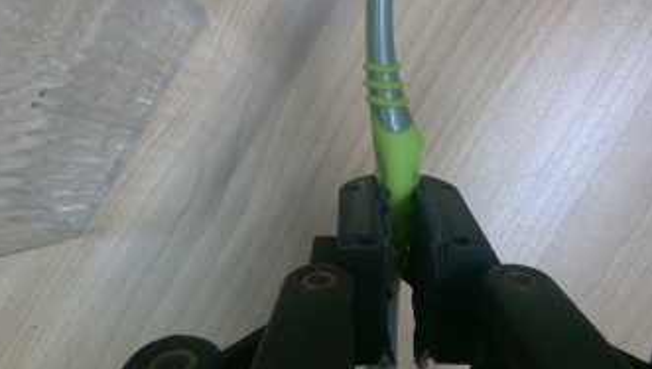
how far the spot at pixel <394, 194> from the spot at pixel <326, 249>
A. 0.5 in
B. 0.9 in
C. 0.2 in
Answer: B
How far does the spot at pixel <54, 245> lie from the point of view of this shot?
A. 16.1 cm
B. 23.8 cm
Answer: A
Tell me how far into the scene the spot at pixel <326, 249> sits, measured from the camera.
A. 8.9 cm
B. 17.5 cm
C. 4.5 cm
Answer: A
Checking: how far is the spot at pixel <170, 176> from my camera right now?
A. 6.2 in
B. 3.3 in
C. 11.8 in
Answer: A
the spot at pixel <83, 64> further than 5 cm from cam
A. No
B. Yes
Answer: B
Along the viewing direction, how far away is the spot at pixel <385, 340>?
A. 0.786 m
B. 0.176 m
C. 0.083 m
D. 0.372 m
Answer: C
